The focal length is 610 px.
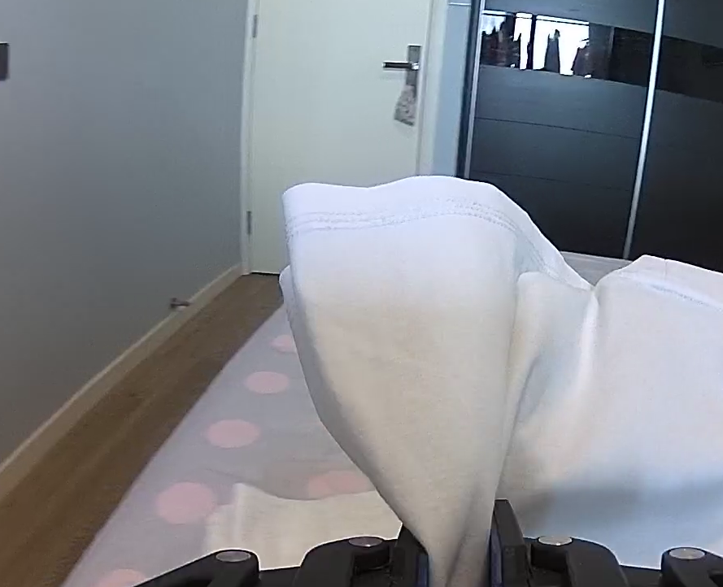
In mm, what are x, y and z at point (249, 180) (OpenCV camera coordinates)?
(-544, -541, 2844)

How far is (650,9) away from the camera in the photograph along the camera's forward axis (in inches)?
87.78

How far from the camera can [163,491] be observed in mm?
674

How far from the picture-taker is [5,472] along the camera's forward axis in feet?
4.49

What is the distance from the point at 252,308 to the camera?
2.62m

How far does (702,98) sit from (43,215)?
100.96 inches

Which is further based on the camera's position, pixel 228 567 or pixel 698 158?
pixel 698 158

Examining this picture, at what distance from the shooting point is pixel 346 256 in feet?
0.51

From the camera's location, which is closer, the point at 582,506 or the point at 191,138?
the point at 582,506

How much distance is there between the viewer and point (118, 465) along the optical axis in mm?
1547

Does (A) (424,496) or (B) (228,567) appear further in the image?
(A) (424,496)

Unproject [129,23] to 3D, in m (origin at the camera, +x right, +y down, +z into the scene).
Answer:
(-0.778, -0.886, 1.738)

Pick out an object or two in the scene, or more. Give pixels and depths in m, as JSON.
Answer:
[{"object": "white garment", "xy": [428, 379], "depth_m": 0.140}]

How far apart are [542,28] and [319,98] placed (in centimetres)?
102.4

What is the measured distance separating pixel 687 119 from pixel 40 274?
2.55 metres

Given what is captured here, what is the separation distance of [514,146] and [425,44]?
1.979 feet

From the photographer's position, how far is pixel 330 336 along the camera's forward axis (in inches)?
5.60

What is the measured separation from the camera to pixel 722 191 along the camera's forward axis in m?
2.38
